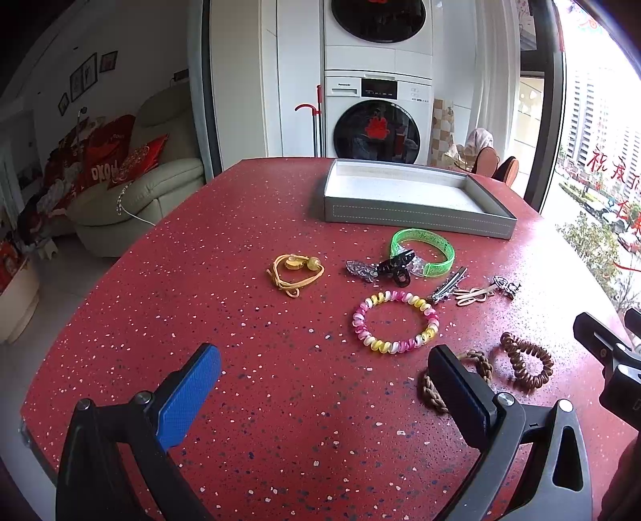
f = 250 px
**So how far away from us is the surface at column 196, row 120 in this picture?**
967 mm

**For the surface at column 238, row 395 and the surface at column 171, row 204, whose distance to the camera is larger?**
the surface at column 171, row 204

**Measure the surface at column 234, row 200 to the surface at column 171, row 204, straight line.**
826 mm

